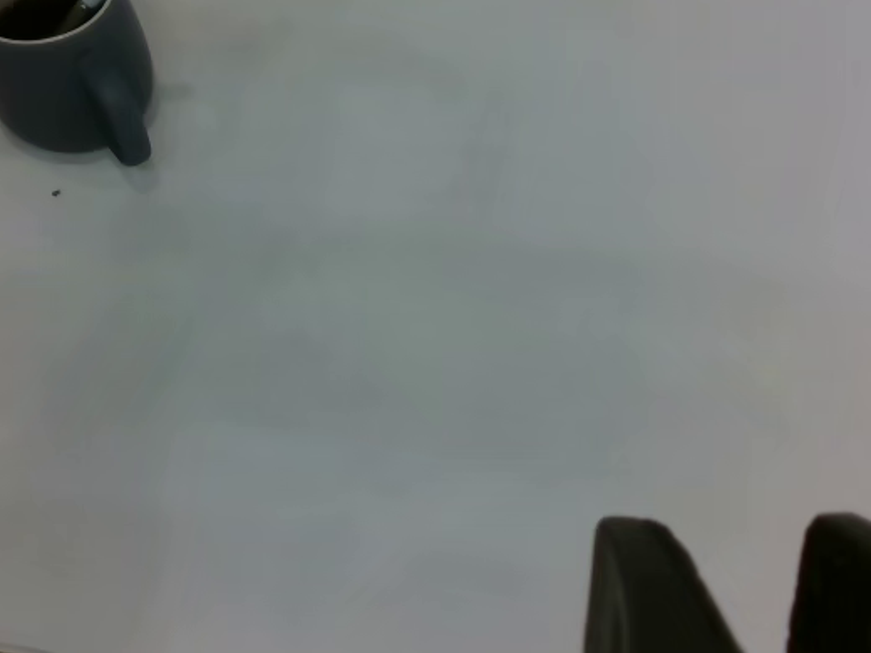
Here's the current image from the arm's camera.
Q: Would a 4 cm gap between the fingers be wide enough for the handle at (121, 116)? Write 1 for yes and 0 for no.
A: 1
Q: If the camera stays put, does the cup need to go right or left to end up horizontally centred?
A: Right.
